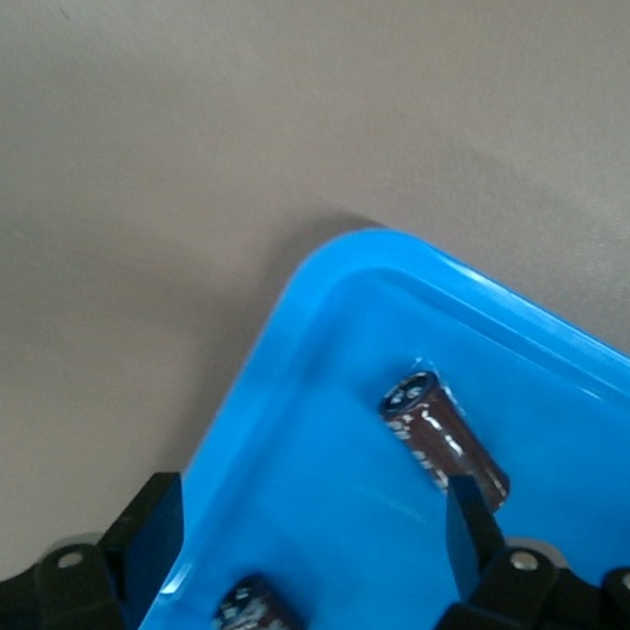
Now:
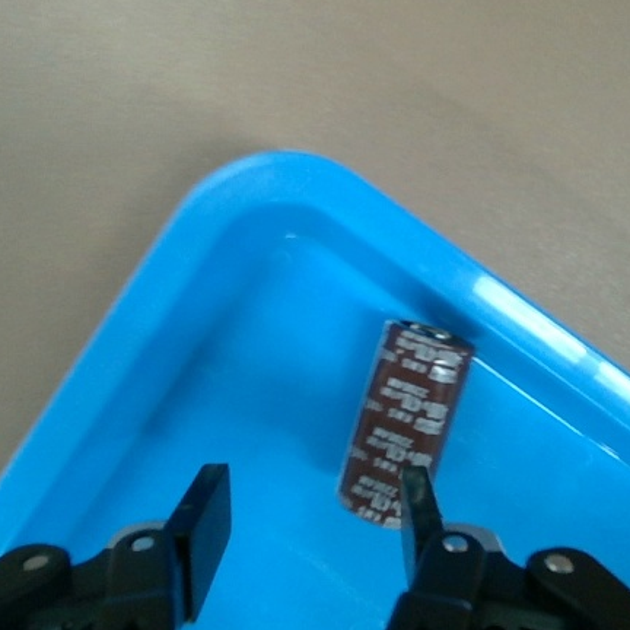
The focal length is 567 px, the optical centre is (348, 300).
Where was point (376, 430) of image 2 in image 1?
moved
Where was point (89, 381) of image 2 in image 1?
[238, 417]
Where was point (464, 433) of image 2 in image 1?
[515, 412]
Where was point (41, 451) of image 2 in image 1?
[208, 470]
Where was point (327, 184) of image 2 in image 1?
[403, 253]
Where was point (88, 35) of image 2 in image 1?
[183, 136]
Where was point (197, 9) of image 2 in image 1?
[271, 105]
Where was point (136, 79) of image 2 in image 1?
[227, 168]
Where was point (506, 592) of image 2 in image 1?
on the gripper
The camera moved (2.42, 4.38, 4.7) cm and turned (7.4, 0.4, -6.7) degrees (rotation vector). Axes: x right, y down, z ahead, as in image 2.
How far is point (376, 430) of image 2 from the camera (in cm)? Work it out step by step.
Same point in image 1: it moved, so can't triangulate
Depth by eye ≈ 17.3 cm
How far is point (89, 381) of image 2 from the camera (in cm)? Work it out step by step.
Same point in image 1: (238, 417)
Lens distortion: small
Corrected for the turn = (238, 417) rotated by (-7.4, -0.4, 6.7) degrees = (212, 481)
Parallax in x = 212 − 89 = 123 px
Pixels from centre = 212 − 348 = -136 px
Depth = (focal length × move right − pixels from centre × move ahead) / parallax = (567 × 2.42 − (-136) × 4.7) / 123 = (1372.14 − (-639.2)) / 123 = 2011.34 / 123 = 16.4 cm
